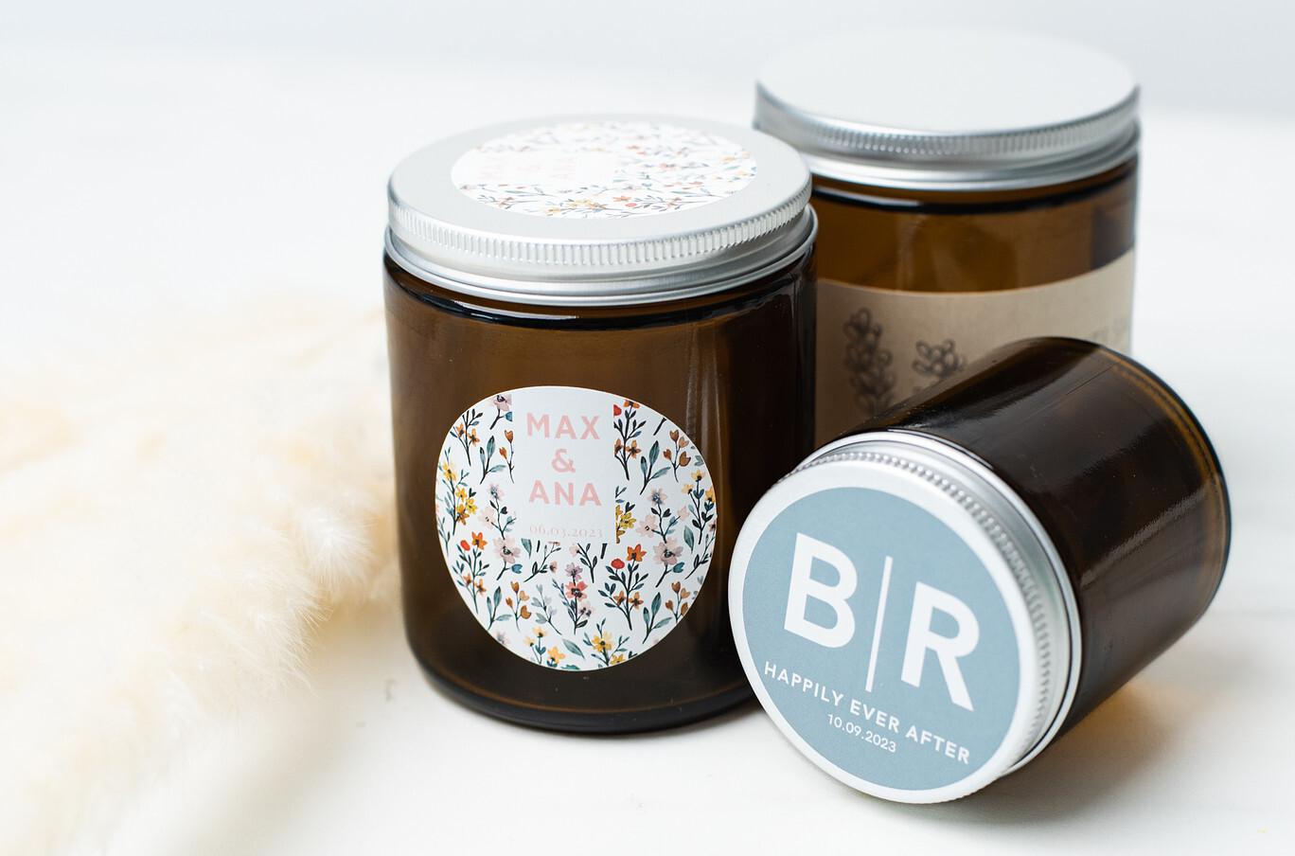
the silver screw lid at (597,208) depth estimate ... 36.5 cm
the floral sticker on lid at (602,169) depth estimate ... 38.7 cm
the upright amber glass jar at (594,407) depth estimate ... 35.5 cm
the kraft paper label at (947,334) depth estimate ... 41.0 cm
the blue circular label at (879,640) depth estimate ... 35.2 cm
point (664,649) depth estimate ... 37.3 cm
